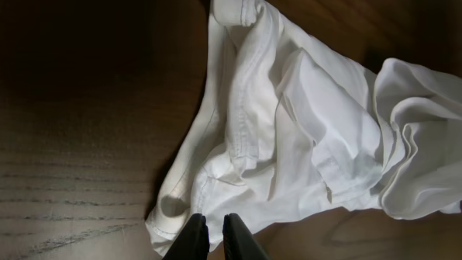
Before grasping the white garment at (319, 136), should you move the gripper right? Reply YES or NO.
YES.
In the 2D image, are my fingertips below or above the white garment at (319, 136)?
Below.
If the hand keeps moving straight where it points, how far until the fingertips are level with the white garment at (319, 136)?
About 95 mm.
